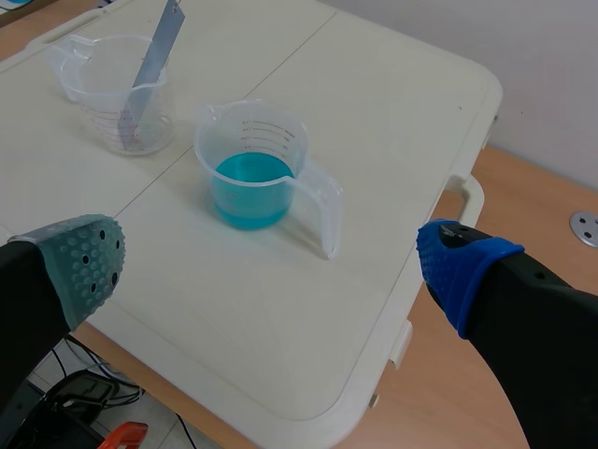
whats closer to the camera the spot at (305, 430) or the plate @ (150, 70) It looks like the spot at (305, 430) is nearer.
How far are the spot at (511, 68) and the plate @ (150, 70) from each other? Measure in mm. About 602 millimetres.
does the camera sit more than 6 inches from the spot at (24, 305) No
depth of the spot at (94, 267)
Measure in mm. Approximately 97 millimetres.
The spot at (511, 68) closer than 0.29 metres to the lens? No
